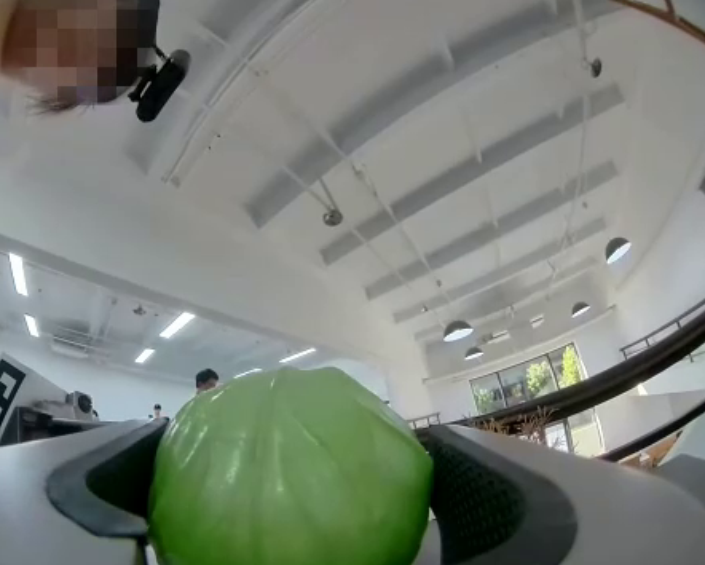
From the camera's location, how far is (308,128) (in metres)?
2.36

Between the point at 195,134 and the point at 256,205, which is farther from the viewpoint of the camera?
the point at 256,205

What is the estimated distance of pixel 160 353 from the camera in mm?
5161

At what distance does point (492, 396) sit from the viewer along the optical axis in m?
6.29

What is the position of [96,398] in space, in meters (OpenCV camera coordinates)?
(-6.211, 2.755, 3.427)

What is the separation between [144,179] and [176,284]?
122.3 cm

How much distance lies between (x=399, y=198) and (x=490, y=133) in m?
1.56

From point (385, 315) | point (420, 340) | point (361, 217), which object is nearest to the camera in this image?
point (361, 217)

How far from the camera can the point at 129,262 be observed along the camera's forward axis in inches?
58.13

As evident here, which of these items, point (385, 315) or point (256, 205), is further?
point (385, 315)

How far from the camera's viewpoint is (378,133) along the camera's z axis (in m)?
2.40

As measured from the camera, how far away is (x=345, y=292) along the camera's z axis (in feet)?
15.41

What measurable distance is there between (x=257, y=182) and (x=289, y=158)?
491mm

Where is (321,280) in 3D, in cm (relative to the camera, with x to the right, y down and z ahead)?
(-52.4, -4.6, 410.9)

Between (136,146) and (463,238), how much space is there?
519.3 cm

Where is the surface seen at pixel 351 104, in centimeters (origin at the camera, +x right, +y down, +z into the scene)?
(6.3, -183.2, 227.1)

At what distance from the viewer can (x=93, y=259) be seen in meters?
1.20

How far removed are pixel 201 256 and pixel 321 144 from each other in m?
1.80

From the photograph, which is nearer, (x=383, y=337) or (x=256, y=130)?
(x=256, y=130)

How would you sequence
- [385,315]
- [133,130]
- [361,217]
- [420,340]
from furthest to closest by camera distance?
[420,340]
[385,315]
[361,217]
[133,130]

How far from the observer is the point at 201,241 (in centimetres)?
224.5

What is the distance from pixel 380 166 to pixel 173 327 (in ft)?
13.71

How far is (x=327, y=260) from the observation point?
425.4 centimetres
